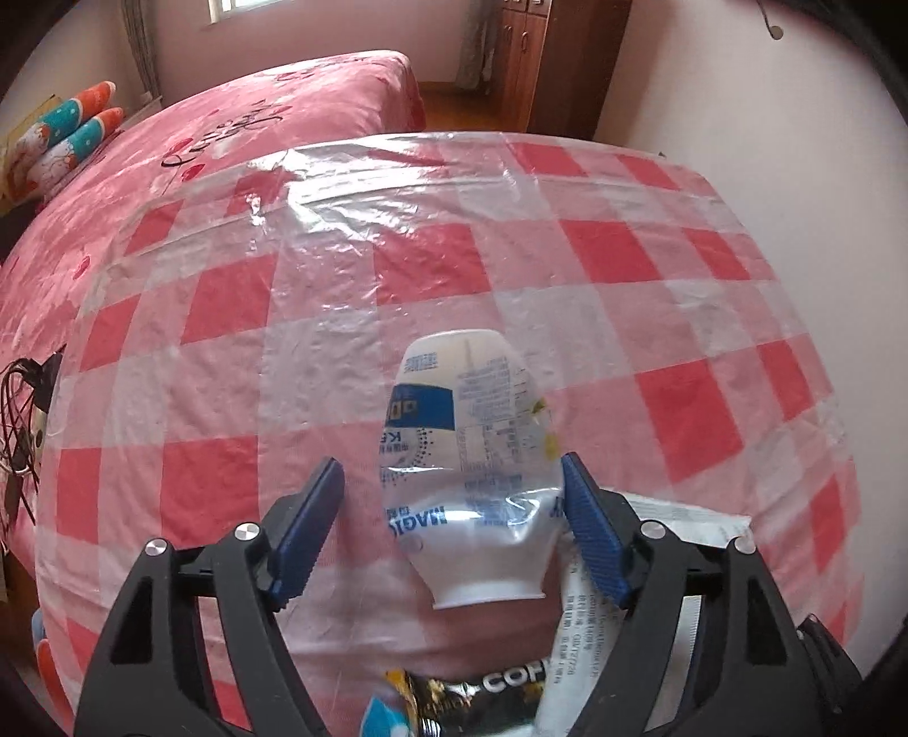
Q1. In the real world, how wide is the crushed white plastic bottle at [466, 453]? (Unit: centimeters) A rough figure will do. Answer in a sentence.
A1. The true width of the crushed white plastic bottle at [466, 453] is 6 centimetres.

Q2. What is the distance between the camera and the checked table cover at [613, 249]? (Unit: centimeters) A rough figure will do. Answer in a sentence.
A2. From where the picture was taken, the checked table cover at [613, 249] is about 19 centimetres away.

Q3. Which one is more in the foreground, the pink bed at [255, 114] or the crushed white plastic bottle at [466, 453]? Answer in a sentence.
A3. Measured from the camera, the closer of the pink bed at [255, 114] and the crushed white plastic bottle at [466, 453] is the crushed white plastic bottle.

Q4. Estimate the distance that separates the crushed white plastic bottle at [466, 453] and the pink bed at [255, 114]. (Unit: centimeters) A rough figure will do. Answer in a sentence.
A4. The actual distance between the crushed white plastic bottle at [466, 453] and the pink bed at [255, 114] is close to 85 centimetres.

